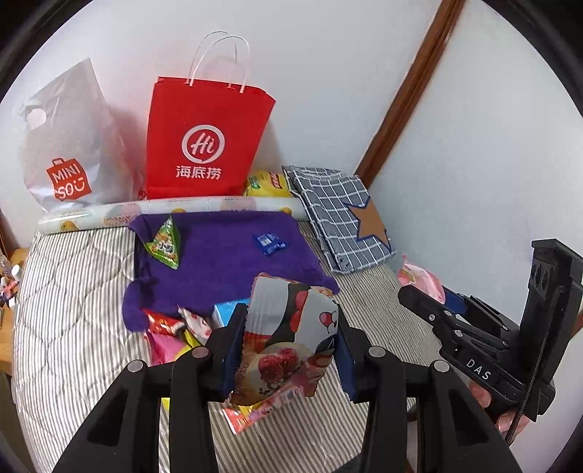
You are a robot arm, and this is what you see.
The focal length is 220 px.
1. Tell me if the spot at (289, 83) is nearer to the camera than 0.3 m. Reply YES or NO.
NO
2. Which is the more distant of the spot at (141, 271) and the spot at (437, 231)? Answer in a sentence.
Depth comparison of the spot at (141, 271) and the spot at (437, 231): the farther is the spot at (437, 231).
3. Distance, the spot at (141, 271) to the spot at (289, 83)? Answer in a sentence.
The distance from the spot at (141, 271) to the spot at (289, 83) is 0.52 m.
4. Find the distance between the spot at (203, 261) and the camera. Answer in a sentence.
Seen from the camera, the spot at (203, 261) lies at a depth of 0.39 m.
